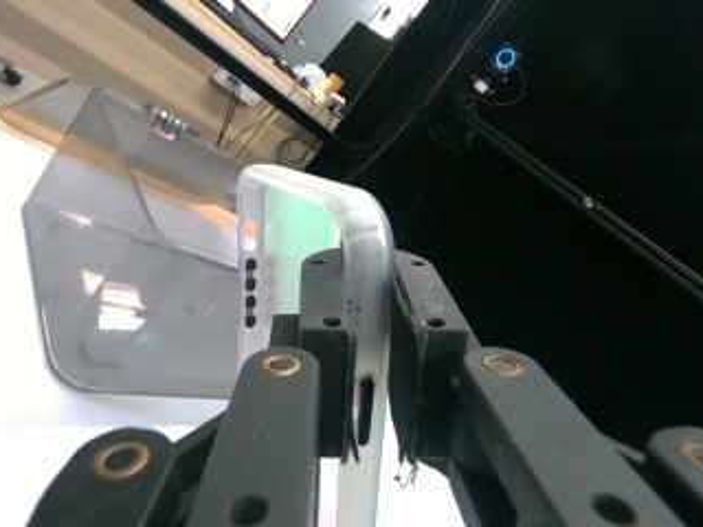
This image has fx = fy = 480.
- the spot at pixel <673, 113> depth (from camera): 121 cm
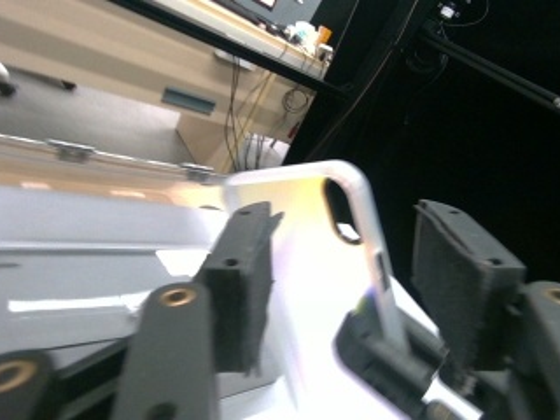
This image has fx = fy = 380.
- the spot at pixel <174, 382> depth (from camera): 5 cm
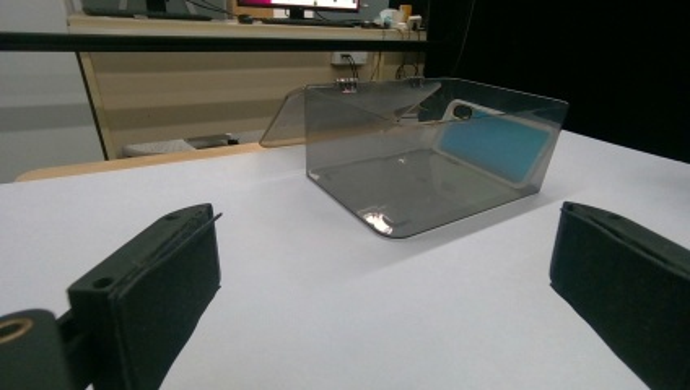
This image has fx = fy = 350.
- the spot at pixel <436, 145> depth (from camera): 27 cm
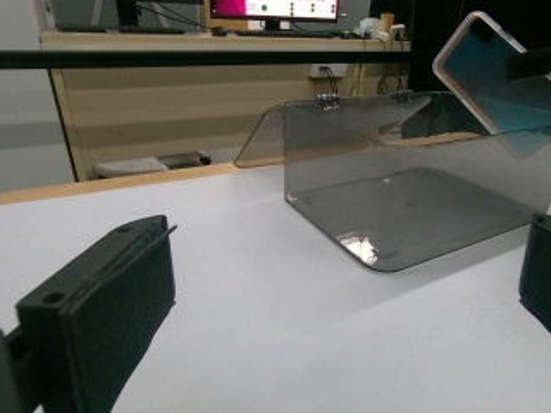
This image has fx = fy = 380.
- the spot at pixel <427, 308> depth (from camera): 24 cm
